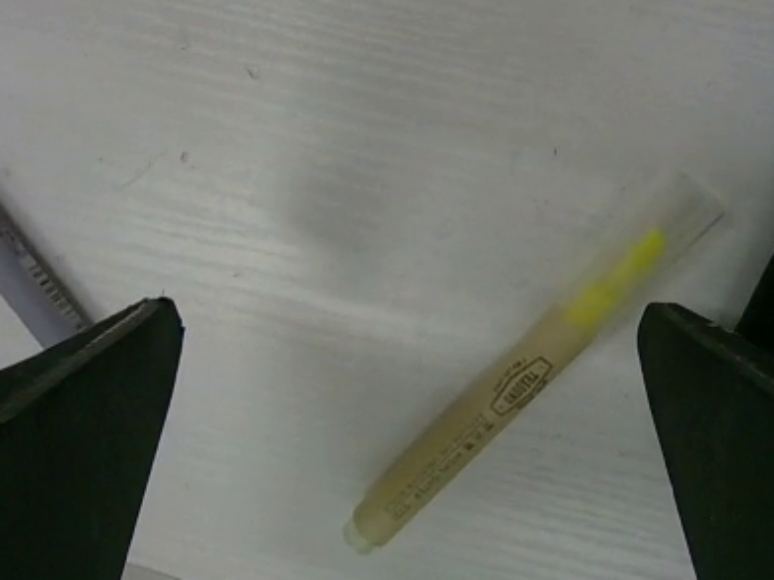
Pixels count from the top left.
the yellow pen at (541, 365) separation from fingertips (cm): 4.1
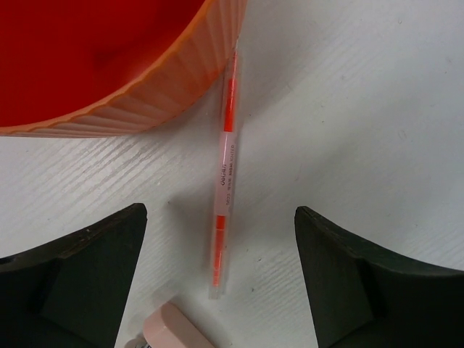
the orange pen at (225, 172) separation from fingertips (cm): 2.6
